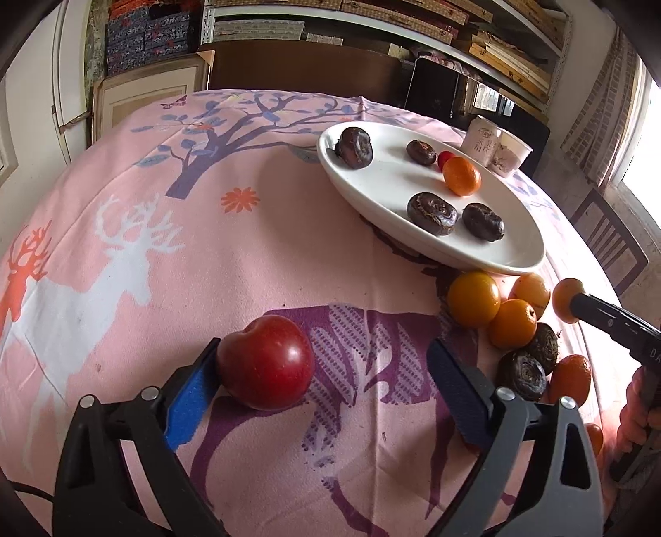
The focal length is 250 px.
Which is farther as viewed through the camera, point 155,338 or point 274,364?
point 155,338

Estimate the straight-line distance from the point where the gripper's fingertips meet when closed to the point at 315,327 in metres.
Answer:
0.009

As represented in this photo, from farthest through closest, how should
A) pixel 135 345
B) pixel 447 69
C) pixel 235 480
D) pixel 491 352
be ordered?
pixel 447 69
pixel 491 352
pixel 135 345
pixel 235 480

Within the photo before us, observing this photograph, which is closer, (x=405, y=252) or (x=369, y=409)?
(x=369, y=409)

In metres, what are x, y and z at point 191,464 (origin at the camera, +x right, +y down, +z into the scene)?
(-0.061, 0.086, 0.077)

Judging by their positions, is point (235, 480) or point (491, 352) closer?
point (235, 480)

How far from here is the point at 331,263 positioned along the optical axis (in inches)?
6.51

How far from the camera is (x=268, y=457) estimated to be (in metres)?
0.09

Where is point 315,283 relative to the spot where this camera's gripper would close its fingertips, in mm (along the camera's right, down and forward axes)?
(-7, -28, 23)

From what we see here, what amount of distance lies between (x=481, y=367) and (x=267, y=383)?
0.436ft

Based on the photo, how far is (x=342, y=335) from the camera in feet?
0.45

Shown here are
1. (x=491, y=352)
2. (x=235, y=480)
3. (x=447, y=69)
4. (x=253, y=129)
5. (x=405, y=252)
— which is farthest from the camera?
(x=447, y=69)

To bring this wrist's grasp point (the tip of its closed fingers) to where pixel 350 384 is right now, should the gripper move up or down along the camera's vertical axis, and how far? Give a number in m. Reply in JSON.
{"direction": "down", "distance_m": 0.022}

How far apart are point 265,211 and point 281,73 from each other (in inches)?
40.36

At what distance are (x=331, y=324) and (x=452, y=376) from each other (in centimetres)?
7.2

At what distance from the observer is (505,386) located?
0.368 ft

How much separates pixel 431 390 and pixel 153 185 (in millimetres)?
271

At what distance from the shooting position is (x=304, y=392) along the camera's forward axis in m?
0.10

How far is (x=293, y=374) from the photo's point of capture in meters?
0.09

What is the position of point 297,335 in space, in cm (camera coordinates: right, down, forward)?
(-1.2, 2.5, 9.7)

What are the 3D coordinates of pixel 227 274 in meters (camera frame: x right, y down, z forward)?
(-0.060, 0.002, 0.145)

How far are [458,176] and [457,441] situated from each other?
24.6cm

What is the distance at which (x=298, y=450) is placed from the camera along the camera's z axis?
0.306 feet

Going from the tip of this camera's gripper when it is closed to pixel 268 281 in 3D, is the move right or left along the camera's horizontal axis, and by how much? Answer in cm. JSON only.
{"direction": "left", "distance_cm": 3.5}

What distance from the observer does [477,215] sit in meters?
0.20

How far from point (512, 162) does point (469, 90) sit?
2.43 metres

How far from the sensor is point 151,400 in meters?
0.06
